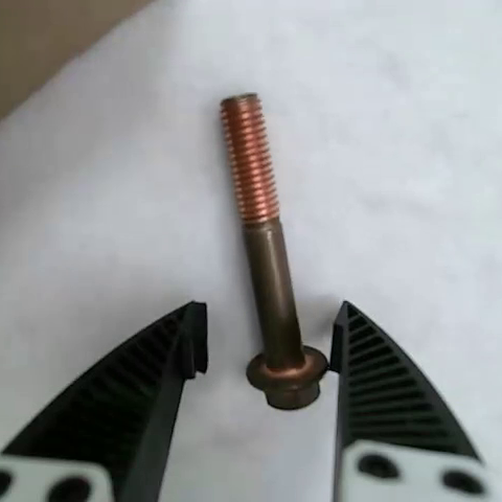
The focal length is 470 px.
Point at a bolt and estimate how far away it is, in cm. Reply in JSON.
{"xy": [263, 241], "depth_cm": 11.8}
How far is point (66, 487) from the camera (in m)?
0.071
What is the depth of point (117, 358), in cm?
10.7
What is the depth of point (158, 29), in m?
0.109
